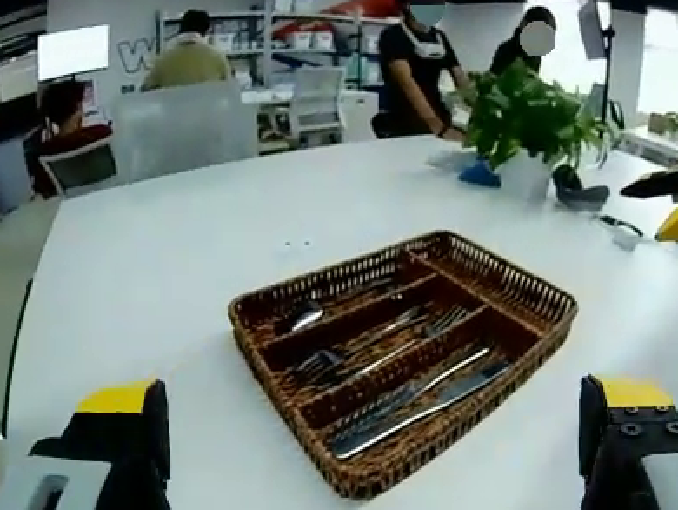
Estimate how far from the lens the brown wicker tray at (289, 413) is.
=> 29.1 cm
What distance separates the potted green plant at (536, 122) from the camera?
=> 67.9 cm
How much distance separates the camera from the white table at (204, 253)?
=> 60.1 cm
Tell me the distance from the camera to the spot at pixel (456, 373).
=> 36.7 cm
